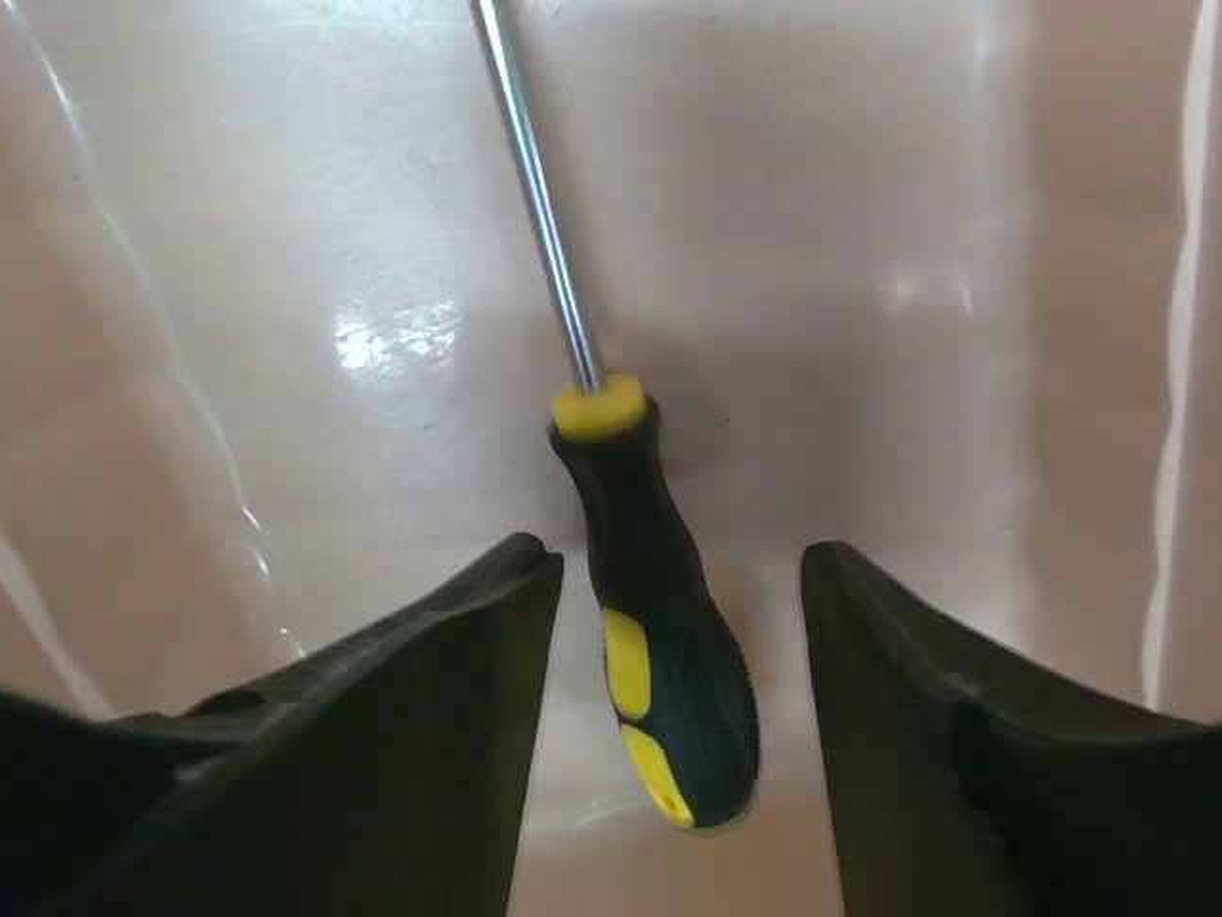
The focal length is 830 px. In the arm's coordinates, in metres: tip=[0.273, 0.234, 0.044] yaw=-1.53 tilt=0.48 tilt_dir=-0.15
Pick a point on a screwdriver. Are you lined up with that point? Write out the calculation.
Screwdriver: at (673, 658)
Going straight down, the gripper lands at: (678, 556)
Offset right in the picture ≈ -0.003 m
Offset up in the picture ≈ -0.015 m
Picture right, in the arm's axes = (cos(yaw), sin(yaw)) = (cos(-1.53), sin(-1.53)) = (0.041, -0.999)
Picture up, in the arm's axes = (-sin(yaw), cos(yaw)) = (0.999, 0.041)
Move = offset right × picture right + offset up × picture up = -0.003 × (0.041, -0.999) + (-0.015) × (0.999, 0.041) = (-0.015, 0.002) m
Target = tip + move = (0.273, 0.234) + (-0.015, 0.002) = (0.258, 0.236) m
Length of the move = √((-0.015)² + 0.002²) = 0.015 m
Lined up (within 0.02 m)? 0.015 < 0.02, so yes
